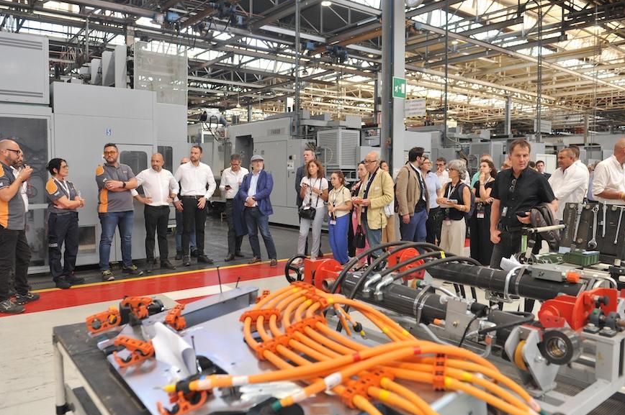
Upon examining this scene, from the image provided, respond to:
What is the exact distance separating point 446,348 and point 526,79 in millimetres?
14108

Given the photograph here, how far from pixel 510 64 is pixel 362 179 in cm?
906

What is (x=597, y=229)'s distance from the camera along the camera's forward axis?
2778mm

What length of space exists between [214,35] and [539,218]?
8498mm

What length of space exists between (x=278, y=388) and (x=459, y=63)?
42.2 ft

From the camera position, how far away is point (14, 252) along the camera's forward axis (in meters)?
3.86

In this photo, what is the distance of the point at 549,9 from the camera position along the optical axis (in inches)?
381

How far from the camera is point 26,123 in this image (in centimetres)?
485

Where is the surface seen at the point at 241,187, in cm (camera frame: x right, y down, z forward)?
(-94, -27, 600)

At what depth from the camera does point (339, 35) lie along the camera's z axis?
9.21m

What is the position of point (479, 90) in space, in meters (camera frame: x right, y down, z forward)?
(5.48, -3.84, 14.73)

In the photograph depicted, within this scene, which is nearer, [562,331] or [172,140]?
[562,331]

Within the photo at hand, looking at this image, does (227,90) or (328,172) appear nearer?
(328,172)

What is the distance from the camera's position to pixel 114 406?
1074 millimetres

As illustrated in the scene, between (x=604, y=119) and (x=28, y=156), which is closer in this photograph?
(x=28, y=156)

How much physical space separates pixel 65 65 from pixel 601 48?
13.2m

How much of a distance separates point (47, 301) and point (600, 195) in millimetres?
5367

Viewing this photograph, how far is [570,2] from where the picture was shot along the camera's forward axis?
895cm

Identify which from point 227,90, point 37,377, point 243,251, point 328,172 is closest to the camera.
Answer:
point 37,377

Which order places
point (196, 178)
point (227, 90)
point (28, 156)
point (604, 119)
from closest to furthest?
1. point (28, 156)
2. point (196, 178)
3. point (227, 90)
4. point (604, 119)

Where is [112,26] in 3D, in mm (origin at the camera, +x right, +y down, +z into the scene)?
(-3973, -3610, 8933)

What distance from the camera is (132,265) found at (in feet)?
17.6

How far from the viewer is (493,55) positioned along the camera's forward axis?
36.1 feet
